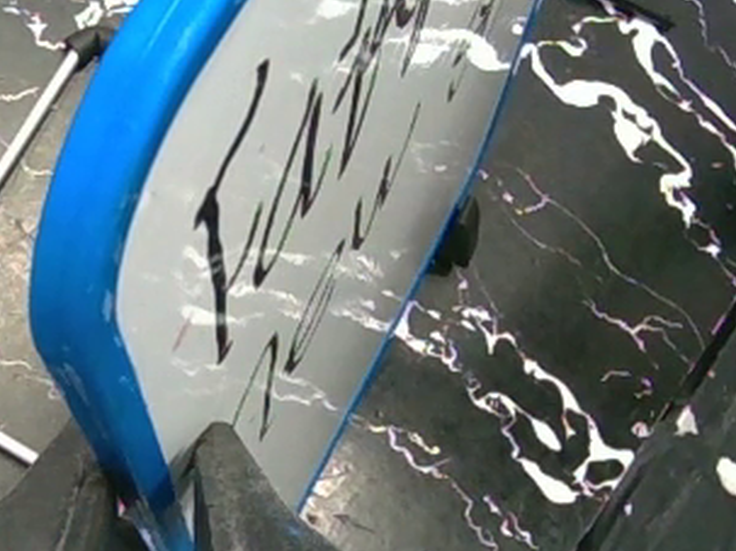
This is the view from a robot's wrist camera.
The surface at (618, 173) lies at roughly 47.2 cm from the camera.
Seen from the camera, of the surface at (103, 547) and the surface at (601, 27) the further one is the surface at (601, 27).
The depth at the surface at (530, 192) is 45.1 cm.
The direct distance between the surface at (530, 192) and the surface at (103, 547) works out to 35.8 cm.
Comparing the surface at (688, 185) with the surface at (270, 168), the object at greater depth is the surface at (688, 185).
The estimated depth of the surface at (108, 1) from the camera is 39.7 cm.
